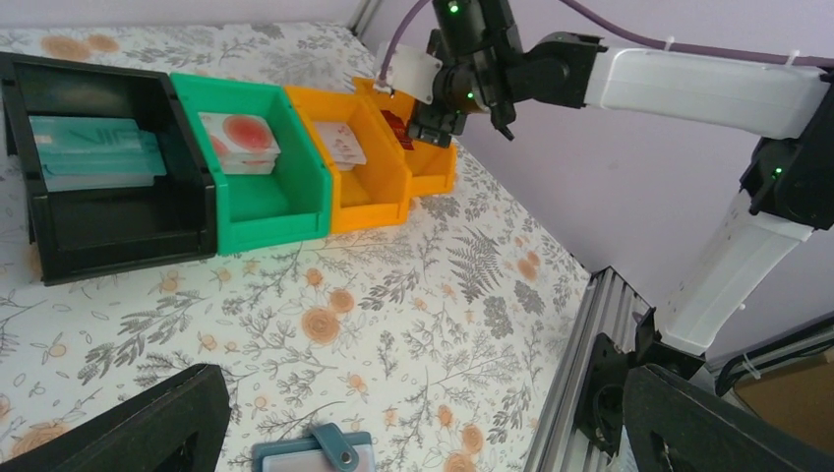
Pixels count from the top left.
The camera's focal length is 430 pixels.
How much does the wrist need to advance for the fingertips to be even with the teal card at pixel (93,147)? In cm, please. 30.0 cm ahead.
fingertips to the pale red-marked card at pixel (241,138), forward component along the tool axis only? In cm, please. About 39.0 cm.
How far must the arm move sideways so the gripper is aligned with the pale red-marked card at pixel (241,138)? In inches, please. 7.9 in to the left, more or less.
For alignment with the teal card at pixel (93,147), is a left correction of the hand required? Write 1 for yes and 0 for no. 1
